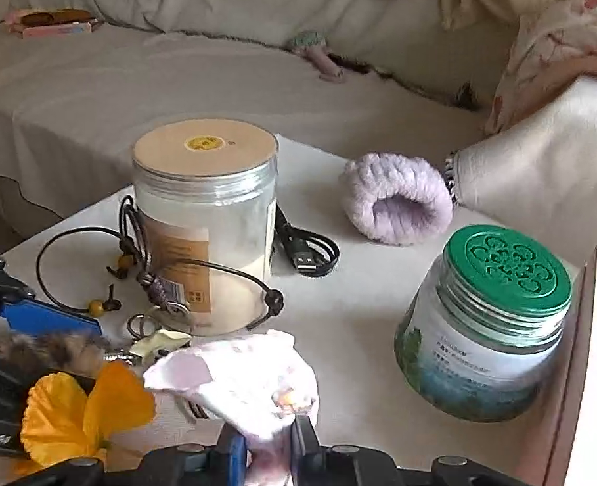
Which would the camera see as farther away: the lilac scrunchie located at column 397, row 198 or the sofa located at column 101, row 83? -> The sofa.
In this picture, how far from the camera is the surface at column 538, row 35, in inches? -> ~22.3 inches.
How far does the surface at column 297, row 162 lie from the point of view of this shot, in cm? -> ~44.7 centimetres.
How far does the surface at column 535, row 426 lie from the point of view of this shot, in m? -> ~0.202 metres.
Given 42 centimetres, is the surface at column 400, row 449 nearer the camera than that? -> Yes.
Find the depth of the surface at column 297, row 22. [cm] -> ~105.6 centimetres.
